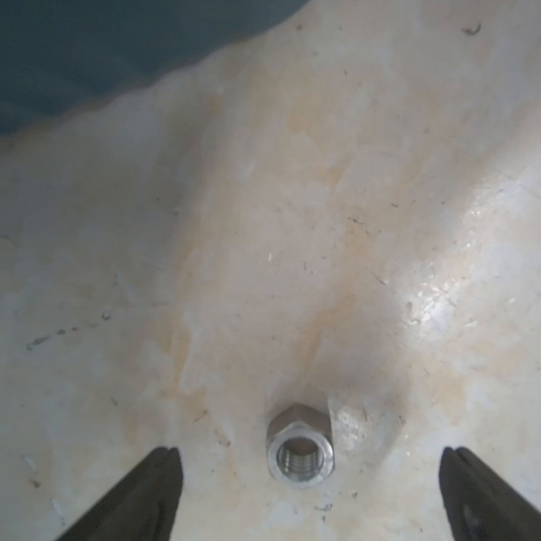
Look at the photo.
the small silvery hexagonal steel nut - width (centimeters)	2.2
the small silvery hexagonal steel nut camera depth (centimeters)	10.6
